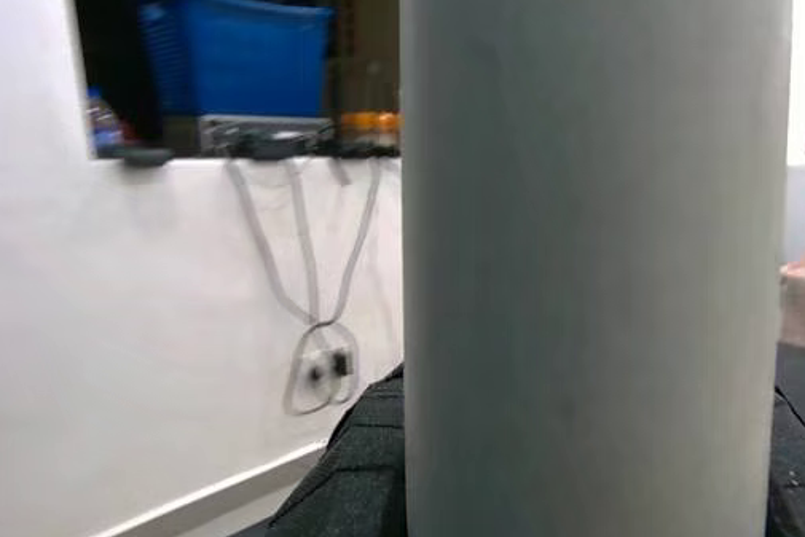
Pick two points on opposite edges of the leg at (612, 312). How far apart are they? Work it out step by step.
True span ≈ 3.5 cm
Edge pixels: (405, 312), (777, 312)
Apparent span = 777 − 405 = 372 px
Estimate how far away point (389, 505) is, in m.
0.066
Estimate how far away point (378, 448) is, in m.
0.072
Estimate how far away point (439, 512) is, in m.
0.061
